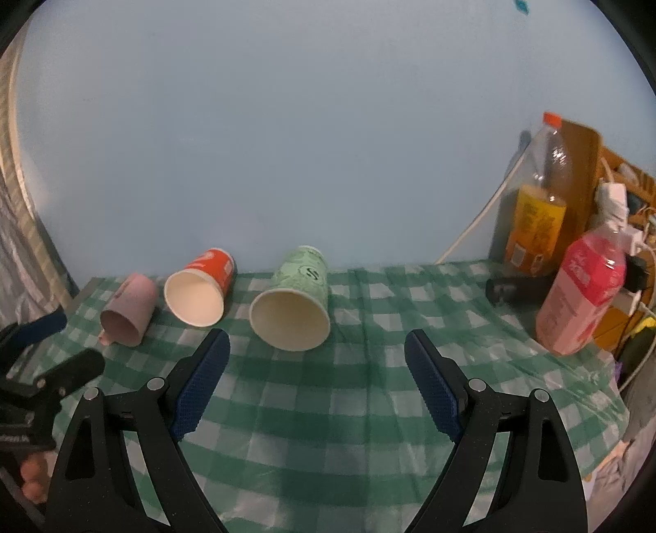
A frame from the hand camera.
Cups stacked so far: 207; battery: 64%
(1) Need to know the nearer one: the red cup at (201, 293) or the spot at (494, 367).
Solution: The nearer to the camera, of the red cup at (201, 293) and the spot at (494, 367), is the spot at (494, 367).
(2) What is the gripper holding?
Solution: Nothing; its jaws are open and empty.
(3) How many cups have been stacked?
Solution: So far, 207 cups have been stacked.
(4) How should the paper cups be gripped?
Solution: Gently, so they don't get crushed.
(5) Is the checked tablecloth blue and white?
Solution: No, it's green and white.
(6) Report the depth value at the pink cup at (129, 312). [millimeters] A rough figure will do.
Solution: The picture puts the pink cup at (129, 312) at a depth of 265 millimeters.
